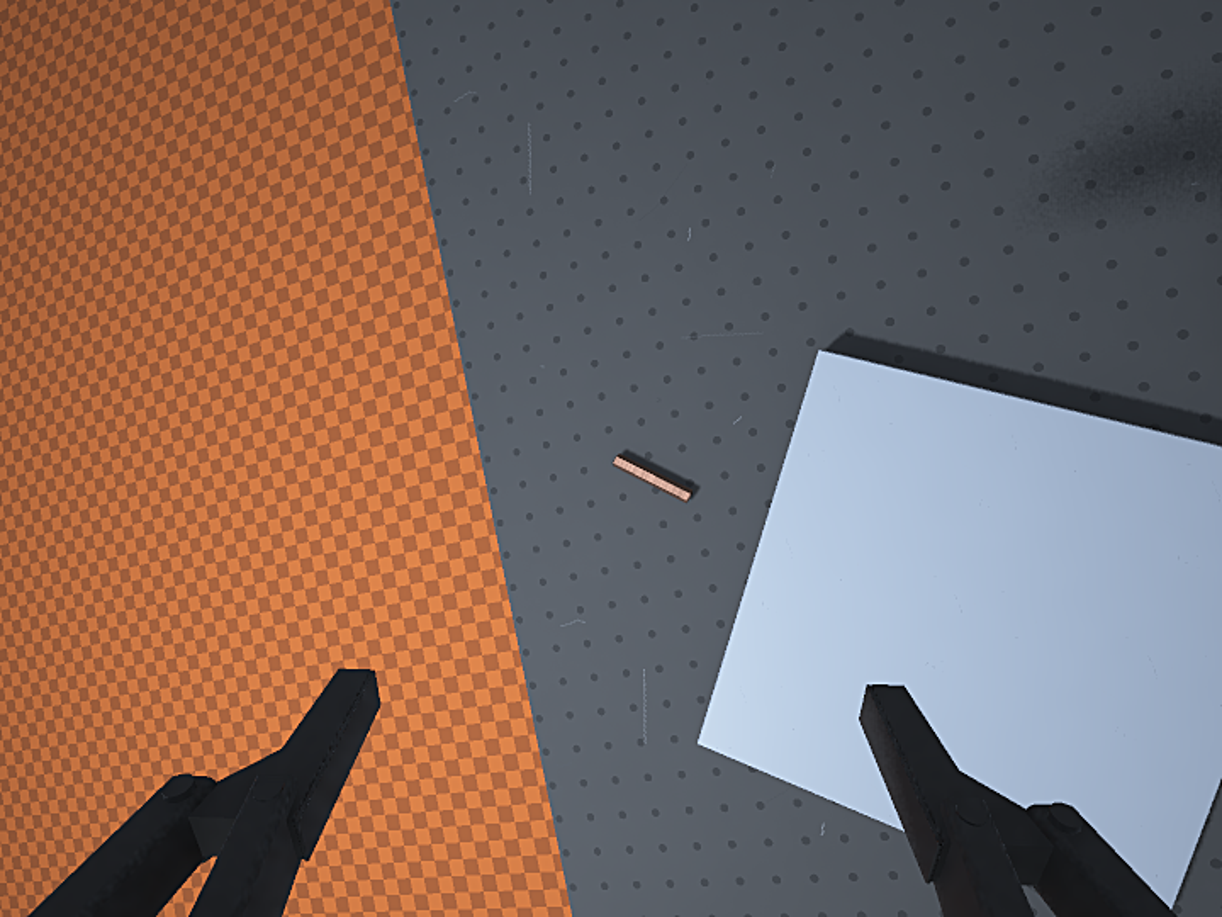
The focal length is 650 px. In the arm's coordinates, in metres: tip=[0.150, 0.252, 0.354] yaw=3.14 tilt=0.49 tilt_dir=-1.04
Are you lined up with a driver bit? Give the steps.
Driver bit: at (652, 478)
Going straight down, the gripper lands at: (738, 540)
Offset right in the picture ~ -0.053 m
Offset up in the picture ~ 0.037 m
Picture right, in the arm's axes = (cos(yaw), sin(yaw)) = (cos(3.14), sin(3.14)) = (-1.000, 0.002)
Picture up, in the arm's axes = (-sin(yaw), cos(yaw)) = (-0.002, -1.000)
Move = offset right * picture right + offset up * picture up = -0.053 * (-1.000, 0.002) + 0.037 * (-0.002, -1.000) = (0.053, -0.037) m
Goal = tip + move = (0.150, 0.252) + (0.053, -0.037) = (0.203, 0.215) m
Distance to move = sqrt(0.053**2 + (-0.037)**2) = 0.065 m
Lined up (within 0.02 m)? 0.065 >= 0.02, so no
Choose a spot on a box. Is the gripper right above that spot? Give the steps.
Box: at (988, 607)
Going straight down, the gripper lands at: (738, 540)
Offset right in the picture ~ 0.130 m
Offset up in the picture ~ -0.025 m
Picture right, in the arm's axes = (cos(yaw), sin(yaw)) = (cos(3.14), sin(3.14)) = (-1.000, 0.002)
Picture up, in the arm's axes = (-sin(yaw), cos(yaw)) = (-0.002, -1.000)
Move = offset right * picture right + offset up * picture up = 0.130 * (-1.000, 0.002) + (-0.025) * (-0.002, -1.000) = (-0.130, 0.025) m
Goal = tip + move = (0.150, 0.252) + (-0.130, 0.025) = (0.020, 0.277) m
Distance to move = sqrt((-0.130)**2 + 0.025**2) = 0.132 m
Lined up (within 0.02 m)? 0.132 >= 0.02, so no
